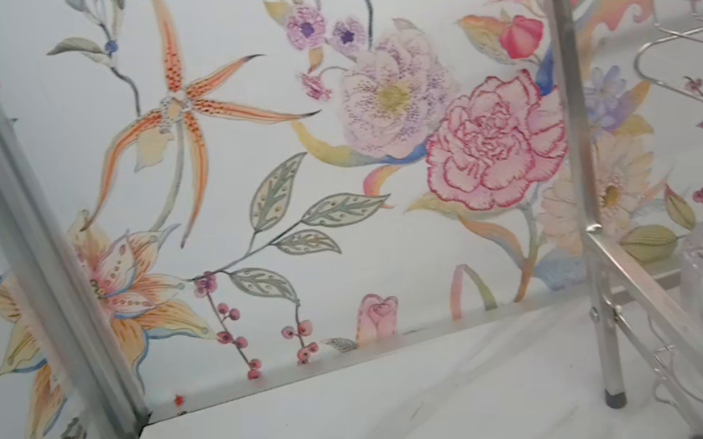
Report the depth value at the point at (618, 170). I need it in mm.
About 555 mm
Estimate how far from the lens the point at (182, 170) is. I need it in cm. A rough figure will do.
About 54 cm
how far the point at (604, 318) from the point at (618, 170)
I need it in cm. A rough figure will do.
About 22 cm
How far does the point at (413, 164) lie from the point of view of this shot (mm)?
About 547 mm
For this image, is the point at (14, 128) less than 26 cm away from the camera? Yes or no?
No
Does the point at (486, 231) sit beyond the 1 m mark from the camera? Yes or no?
No
